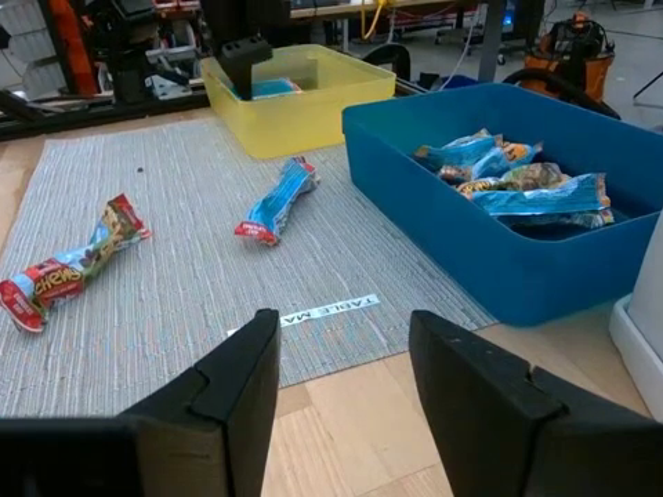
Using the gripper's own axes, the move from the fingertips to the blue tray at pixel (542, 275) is 116 mm to the right, 39 mm down and 122 mm forward.
